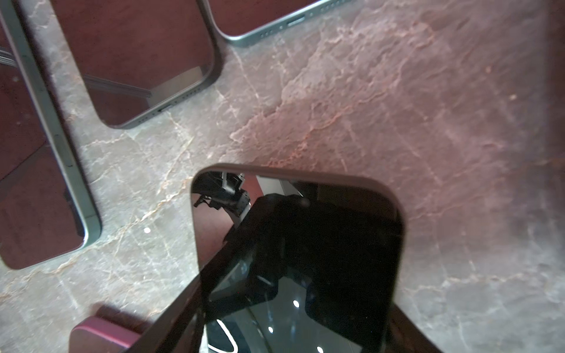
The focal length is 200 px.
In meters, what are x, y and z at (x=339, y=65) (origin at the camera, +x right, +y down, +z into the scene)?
(0.027, -0.044, 0.089)

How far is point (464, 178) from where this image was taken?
0.086 meters

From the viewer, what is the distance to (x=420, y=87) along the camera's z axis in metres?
0.085

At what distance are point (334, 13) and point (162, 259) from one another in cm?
14.6

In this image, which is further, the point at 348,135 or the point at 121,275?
the point at 121,275

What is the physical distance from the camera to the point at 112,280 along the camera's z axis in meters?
0.119

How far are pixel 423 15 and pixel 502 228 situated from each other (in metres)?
0.091

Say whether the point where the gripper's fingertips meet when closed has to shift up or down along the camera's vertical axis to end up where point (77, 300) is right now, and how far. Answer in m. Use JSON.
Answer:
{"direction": "down", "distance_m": 0.026}

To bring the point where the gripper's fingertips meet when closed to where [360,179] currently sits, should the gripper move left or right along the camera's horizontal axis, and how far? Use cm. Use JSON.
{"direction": "right", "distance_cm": 3.9}

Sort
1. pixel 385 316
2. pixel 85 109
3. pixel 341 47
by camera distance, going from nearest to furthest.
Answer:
pixel 385 316
pixel 341 47
pixel 85 109

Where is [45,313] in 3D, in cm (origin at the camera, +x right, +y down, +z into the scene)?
(-15.3, 8.8, 13.0)

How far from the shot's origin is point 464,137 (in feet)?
0.277

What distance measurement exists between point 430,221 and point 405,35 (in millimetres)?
76

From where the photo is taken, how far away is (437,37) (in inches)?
3.24

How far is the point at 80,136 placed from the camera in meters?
0.113

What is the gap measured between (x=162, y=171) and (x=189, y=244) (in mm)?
40

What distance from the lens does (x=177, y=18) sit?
9.1cm

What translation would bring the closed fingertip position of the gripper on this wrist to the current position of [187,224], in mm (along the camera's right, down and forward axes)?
(-49, -23, 14)

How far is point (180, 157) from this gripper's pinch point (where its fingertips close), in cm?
7.7

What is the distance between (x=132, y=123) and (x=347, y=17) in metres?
0.113

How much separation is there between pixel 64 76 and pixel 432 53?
186mm

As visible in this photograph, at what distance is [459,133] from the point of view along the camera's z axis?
8.4 centimetres

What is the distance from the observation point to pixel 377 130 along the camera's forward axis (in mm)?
89

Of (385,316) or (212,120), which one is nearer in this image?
(385,316)

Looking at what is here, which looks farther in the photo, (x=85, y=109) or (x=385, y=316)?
(x=85, y=109)

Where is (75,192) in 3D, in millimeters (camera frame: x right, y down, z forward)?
(-111, 11, 109)

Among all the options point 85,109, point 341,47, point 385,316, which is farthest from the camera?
point 85,109
